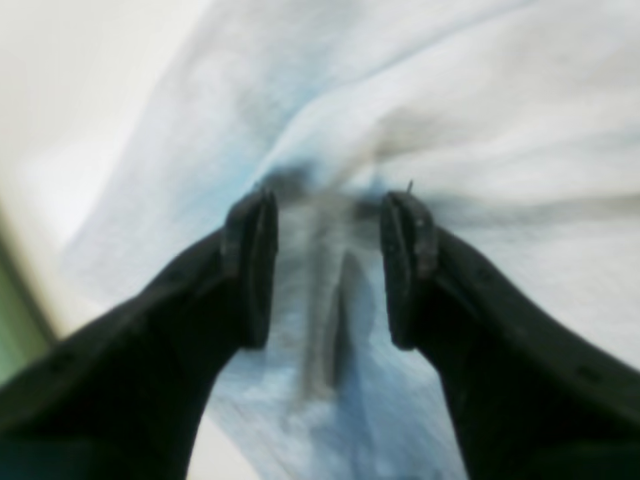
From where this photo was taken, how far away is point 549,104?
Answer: 141 mm
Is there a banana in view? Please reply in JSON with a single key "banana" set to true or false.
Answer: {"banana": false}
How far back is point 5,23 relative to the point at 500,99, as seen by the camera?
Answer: 51 mm
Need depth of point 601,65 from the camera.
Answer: 135 mm
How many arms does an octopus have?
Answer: An octopus has eight arms.
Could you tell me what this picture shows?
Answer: A blurry close-up shows two dark gripper fingers over a crumpled, pale blue and white piece of fabric lying on a light surface.
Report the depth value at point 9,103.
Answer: 206 mm
